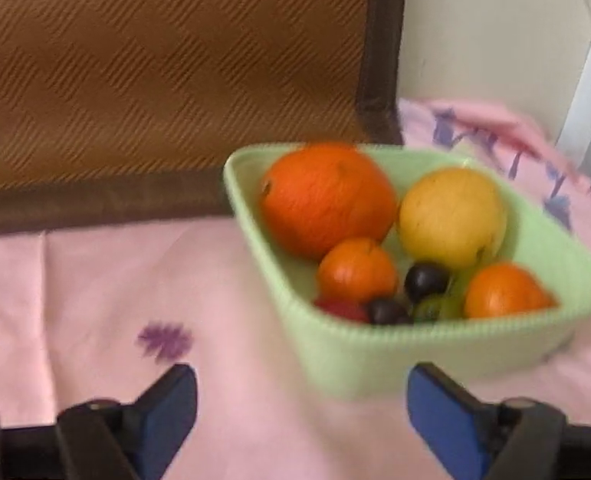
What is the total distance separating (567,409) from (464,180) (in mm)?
131

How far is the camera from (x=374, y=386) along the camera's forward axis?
0.230 m

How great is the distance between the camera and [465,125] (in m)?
0.489

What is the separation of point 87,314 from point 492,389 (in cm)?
19.5

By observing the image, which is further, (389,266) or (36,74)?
(36,74)

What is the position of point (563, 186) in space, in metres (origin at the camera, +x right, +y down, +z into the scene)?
(0.238, -0.048, 0.468)

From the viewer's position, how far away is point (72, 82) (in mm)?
360

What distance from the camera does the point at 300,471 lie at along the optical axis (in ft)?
0.660

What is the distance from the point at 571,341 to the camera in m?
0.288

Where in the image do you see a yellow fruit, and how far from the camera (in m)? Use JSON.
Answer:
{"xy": [453, 218], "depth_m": 0.290}

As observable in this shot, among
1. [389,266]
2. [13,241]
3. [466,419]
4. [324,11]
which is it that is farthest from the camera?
[324,11]

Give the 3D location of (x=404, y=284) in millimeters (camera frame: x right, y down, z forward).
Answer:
(56, 23, 290)

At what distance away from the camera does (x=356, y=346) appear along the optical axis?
0.200 metres

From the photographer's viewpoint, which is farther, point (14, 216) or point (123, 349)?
point (14, 216)

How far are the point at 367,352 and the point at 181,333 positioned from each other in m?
0.096

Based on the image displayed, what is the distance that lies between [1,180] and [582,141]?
0.550 metres

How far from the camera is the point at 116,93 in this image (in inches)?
14.80

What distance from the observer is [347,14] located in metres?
0.394
